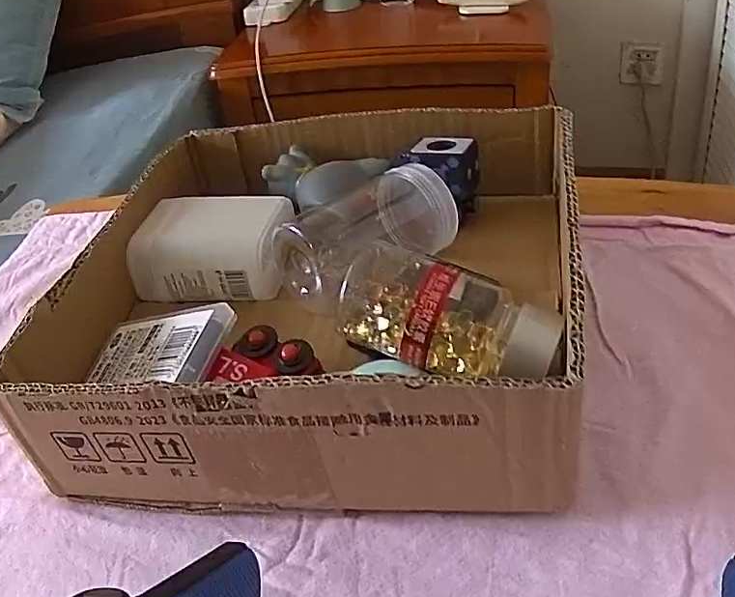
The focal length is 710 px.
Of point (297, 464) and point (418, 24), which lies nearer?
point (297, 464)

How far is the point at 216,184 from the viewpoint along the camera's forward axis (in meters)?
0.492

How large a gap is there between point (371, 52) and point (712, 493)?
809 mm

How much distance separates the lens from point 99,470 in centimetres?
30.5

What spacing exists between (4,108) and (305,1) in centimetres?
52.5

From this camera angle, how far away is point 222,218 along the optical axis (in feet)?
1.323

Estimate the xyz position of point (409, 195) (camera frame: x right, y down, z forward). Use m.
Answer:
(0.021, -0.055, 0.385)

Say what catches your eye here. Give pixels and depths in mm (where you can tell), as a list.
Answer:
- barcoded clear case [162,343]
- pink cloth [518,594]: 257 mm
- clear jar [374,228]
- open cardboard box [324,451]: 270 mm
- red toy [263,357]: 325 mm
- white bottle [198,249]: 388 mm

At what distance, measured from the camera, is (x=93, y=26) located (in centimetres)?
116.0

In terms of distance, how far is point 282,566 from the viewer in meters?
0.285

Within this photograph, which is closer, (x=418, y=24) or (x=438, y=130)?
(x=438, y=130)

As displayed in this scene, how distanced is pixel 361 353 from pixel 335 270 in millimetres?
44

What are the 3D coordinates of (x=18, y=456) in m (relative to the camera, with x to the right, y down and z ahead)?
(-0.198, 0.080, 0.362)

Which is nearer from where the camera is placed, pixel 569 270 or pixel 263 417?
pixel 263 417

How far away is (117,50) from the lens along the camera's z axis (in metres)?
1.177

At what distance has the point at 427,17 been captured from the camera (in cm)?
104.1

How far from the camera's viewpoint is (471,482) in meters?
0.268

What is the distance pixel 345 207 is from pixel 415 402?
0.160m
